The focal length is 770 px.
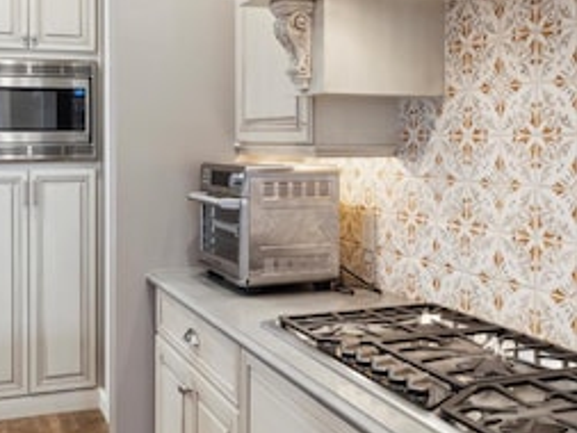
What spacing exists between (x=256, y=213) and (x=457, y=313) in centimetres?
63

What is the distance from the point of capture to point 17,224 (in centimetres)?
360

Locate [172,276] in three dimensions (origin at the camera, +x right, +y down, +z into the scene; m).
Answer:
(-0.40, 0.20, 2.60)

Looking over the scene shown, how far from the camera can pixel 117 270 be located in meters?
2.62

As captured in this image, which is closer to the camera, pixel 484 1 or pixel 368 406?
pixel 368 406

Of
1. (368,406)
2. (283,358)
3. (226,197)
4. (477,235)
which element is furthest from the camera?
(226,197)

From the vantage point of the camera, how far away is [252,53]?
102 inches

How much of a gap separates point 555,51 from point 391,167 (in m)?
0.71

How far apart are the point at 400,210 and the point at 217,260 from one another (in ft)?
1.95

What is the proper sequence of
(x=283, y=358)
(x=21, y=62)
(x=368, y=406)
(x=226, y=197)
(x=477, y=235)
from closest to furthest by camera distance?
(x=368, y=406)
(x=283, y=358)
(x=477, y=235)
(x=226, y=197)
(x=21, y=62)

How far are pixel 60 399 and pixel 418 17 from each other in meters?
2.72

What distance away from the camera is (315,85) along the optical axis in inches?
79.5

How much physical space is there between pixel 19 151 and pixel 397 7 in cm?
221

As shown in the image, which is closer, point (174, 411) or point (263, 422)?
point (263, 422)

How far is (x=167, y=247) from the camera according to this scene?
8.83ft

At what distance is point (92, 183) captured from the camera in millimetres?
3741

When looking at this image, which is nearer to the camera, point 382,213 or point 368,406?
point 368,406

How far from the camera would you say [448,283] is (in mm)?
2098

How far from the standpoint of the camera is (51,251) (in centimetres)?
369

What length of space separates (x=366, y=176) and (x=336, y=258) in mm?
280

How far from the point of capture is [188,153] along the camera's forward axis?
8.83 feet

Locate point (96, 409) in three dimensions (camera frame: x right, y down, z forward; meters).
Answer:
(-0.97, 0.96, 3.89)

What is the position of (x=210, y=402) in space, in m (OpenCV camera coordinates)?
(-0.21, 0.49, 2.10)
